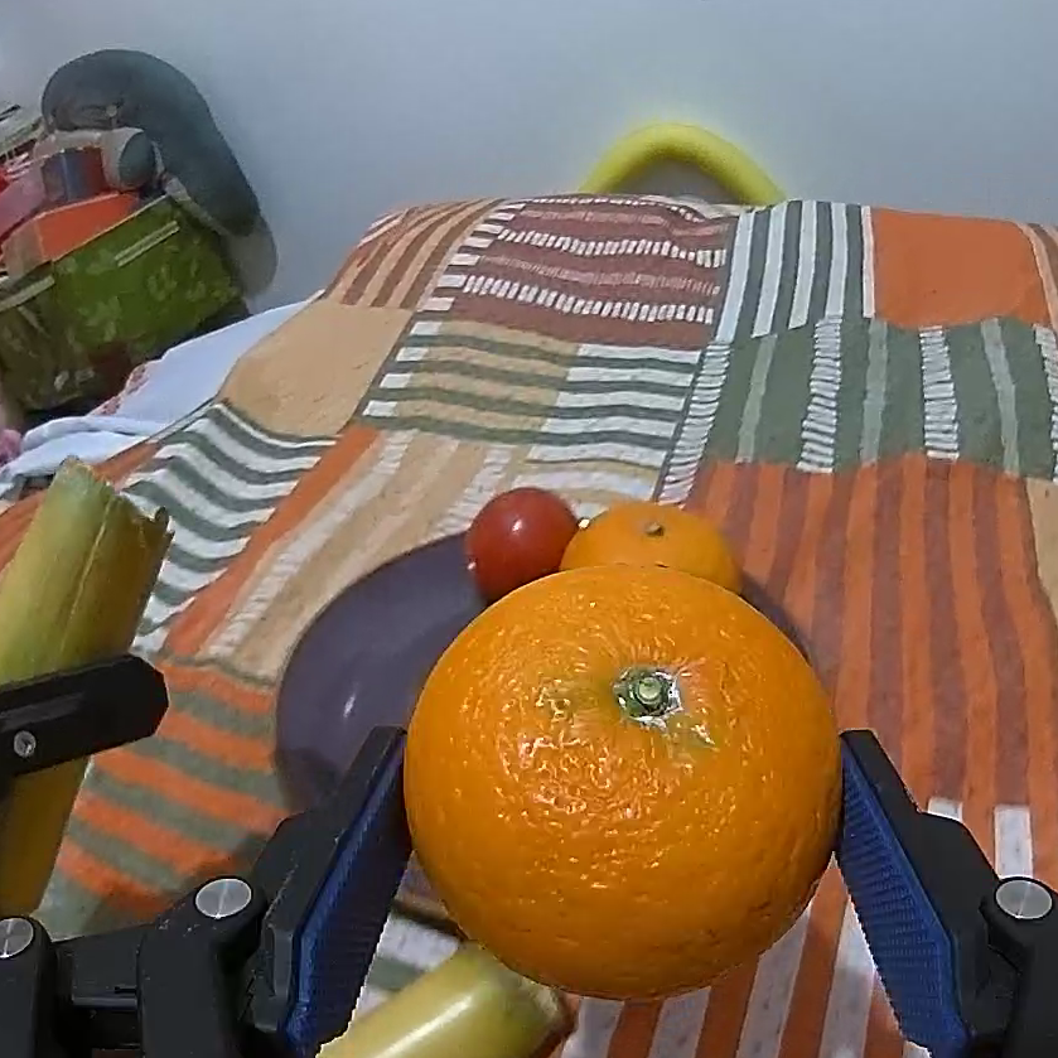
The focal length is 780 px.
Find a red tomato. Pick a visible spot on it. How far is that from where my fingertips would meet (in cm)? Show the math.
Where the fingertips would meet: pixel (623, 769), depth ≈ 12.9 cm
Red tomato: pixel (520, 536), depth ≈ 30.3 cm
Forward = object depth − fingertip depth = 30.3 − 12.9 = 17.4 cm
Right of the fingertips ≈ -3.9 cm
Down from the fingertips ≈ -4.3 cm
Straight-line distance = √(forward² + right² + down²) = √(17.4² + (-3.9)² + (-4.3)²) = 18.3 cm
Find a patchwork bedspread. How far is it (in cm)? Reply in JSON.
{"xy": [956, 424], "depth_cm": 35.9}
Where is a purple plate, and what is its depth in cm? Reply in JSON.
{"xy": [356, 660], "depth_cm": 28.7}
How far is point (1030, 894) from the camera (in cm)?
6.9
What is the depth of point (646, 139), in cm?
116.1
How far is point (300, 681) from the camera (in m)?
0.271
